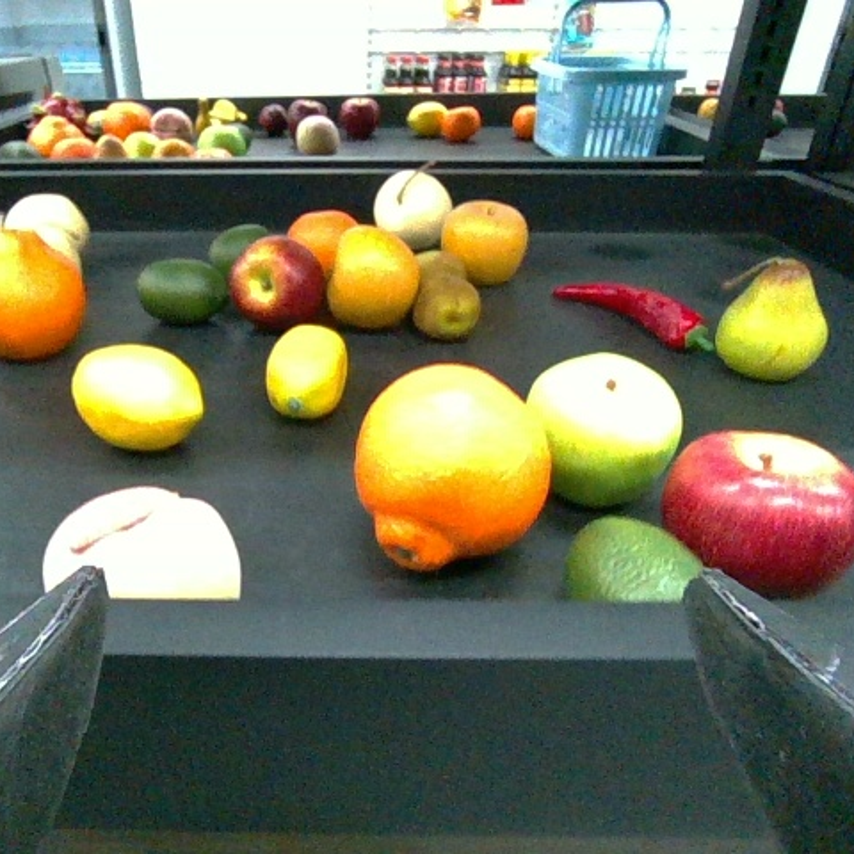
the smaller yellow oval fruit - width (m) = 0.056
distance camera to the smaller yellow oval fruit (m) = 0.470
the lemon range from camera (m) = 0.424
